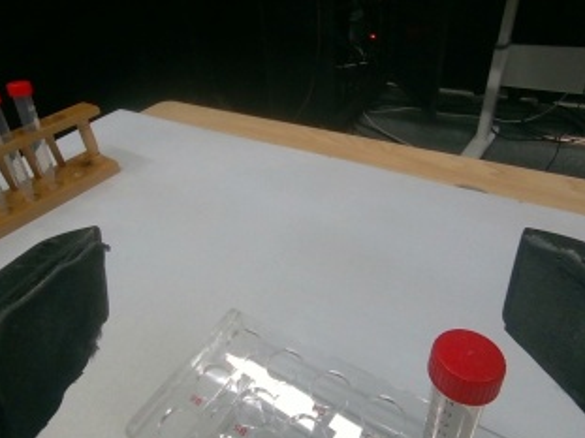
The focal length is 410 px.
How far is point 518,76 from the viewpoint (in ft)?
5.117

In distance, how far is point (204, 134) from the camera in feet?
1.844

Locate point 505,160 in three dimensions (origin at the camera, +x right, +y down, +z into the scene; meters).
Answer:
(0.792, -0.219, 1.587)

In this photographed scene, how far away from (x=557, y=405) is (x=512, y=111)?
195.9 centimetres

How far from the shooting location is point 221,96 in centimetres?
179.5

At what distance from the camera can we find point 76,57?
49.28 inches

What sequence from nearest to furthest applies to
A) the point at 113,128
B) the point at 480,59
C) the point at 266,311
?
1. the point at 266,311
2. the point at 113,128
3. the point at 480,59

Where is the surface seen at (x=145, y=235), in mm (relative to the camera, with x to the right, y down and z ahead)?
(-143, 17, 389)

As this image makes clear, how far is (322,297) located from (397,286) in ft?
0.190

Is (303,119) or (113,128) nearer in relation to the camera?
(113,128)

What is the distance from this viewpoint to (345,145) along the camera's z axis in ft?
1.785

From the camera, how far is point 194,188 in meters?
0.449

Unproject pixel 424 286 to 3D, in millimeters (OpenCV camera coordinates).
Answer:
(98, 51, 315)

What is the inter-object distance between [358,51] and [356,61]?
3.71 inches

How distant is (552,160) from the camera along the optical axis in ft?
5.139

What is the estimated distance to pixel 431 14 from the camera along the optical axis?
155.2 centimetres

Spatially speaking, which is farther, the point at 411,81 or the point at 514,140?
the point at 411,81

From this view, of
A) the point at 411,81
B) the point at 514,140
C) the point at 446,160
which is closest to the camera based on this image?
the point at 446,160

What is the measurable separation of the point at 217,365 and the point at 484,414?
0.156m

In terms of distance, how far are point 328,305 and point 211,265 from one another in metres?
0.108

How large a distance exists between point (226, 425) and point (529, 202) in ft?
1.237

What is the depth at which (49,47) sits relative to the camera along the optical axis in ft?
3.859

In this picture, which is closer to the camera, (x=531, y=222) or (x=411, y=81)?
(x=531, y=222)
